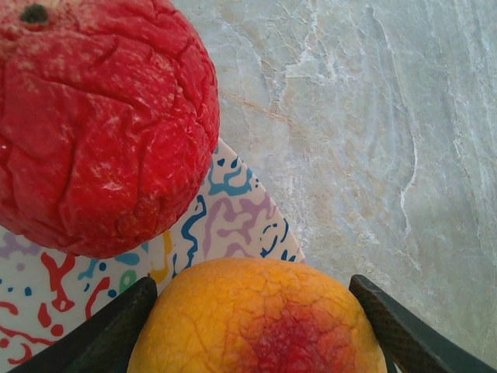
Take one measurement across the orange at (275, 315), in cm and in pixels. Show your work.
Physical size ≈ 5.1 cm
Opposite edges: (150, 315), (364, 315)
Apparent size = 364 - 150 = 214 px
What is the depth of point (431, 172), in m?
0.195
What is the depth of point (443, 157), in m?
0.206
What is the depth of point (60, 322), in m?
0.090
